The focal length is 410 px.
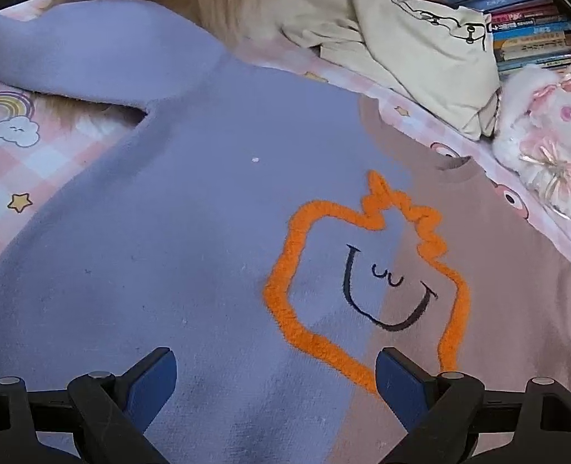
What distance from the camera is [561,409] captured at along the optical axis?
0.229 feet

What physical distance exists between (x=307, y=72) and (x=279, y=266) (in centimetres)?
28.7

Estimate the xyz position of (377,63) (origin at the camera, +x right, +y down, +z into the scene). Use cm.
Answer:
(11.8, -21.7, 49.5)

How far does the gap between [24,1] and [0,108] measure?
0.821ft

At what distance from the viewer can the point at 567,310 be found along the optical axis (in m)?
0.329

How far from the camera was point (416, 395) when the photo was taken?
96 mm

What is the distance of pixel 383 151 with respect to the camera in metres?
0.372

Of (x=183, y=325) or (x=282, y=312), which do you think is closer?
(x=183, y=325)

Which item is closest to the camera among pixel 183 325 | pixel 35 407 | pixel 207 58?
pixel 35 407

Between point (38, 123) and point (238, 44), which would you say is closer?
point (38, 123)

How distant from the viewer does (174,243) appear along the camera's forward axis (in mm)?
232

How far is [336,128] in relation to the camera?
1.194 ft

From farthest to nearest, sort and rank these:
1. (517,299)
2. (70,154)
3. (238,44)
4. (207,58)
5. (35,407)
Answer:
(238,44) > (207,58) > (517,299) > (70,154) > (35,407)

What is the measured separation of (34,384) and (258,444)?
10.8 centimetres

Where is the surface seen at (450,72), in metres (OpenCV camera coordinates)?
(0.217, -0.212, 0.491)

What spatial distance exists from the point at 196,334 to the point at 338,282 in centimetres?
9.6

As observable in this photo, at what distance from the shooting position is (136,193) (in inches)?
9.71

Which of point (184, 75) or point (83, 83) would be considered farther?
point (184, 75)

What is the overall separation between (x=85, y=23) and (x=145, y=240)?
23.9 cm

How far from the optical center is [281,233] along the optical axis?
264 millimetres

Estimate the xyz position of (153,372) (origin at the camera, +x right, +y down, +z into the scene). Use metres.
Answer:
(-0.035, 0.037, 0.103)

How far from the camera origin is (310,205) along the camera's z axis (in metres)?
0.290

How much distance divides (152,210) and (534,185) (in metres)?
0.459
